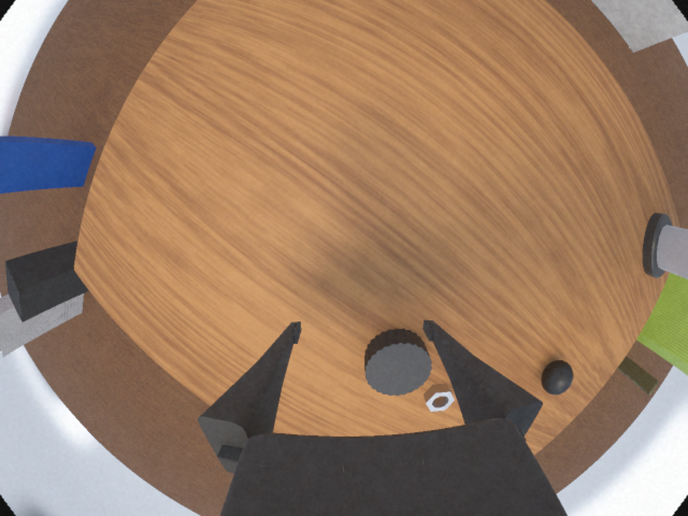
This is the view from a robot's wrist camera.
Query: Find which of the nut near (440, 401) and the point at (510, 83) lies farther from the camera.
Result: the nut near (440, 401)
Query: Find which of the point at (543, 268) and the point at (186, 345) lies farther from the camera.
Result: the point at (186, 345)
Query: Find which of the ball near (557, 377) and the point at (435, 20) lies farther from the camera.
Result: the ball near (557, 377)
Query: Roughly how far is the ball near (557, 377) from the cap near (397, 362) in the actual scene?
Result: around 18.3 cm
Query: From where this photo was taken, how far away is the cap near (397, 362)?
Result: around 19.0 cm
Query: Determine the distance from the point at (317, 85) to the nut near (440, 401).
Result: around 30.5 cm
